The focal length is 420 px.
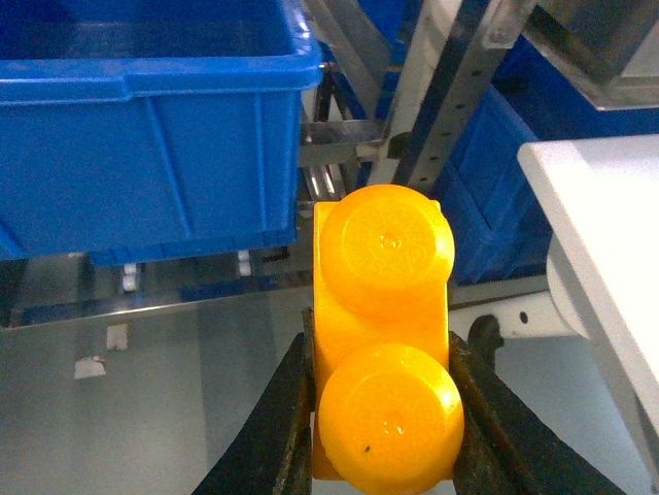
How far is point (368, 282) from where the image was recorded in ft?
0.26

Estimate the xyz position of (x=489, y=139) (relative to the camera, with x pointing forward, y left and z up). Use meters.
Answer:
(0.602, -0.217, 0.170)

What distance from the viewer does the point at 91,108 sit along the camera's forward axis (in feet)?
0.81

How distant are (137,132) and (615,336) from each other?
0.39m

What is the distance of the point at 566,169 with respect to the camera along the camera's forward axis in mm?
414

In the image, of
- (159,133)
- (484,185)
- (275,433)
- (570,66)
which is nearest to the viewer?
(275,433)

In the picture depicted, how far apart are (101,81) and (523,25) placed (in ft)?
1.30

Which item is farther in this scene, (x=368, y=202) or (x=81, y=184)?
(x=81, y=184)

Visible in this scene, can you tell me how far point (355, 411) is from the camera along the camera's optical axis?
0.07 meters

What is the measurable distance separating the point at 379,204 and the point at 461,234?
0.66m

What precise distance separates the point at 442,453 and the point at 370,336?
2.5cm

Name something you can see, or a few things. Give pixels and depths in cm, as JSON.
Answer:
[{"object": "orange-yellow two-stud block", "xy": [383, 308], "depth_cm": 8.3}, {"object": "large blue bin", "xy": [155, 124], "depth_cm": 26.9}]

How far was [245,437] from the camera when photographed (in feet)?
0.22

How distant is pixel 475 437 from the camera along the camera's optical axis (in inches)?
2.98

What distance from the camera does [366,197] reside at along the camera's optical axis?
85mm

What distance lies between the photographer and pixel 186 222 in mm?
349

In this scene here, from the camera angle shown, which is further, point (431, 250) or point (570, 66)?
point (570, 66)

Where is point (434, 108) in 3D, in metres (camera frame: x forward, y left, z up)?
(0.503, -0.114, 0.179)
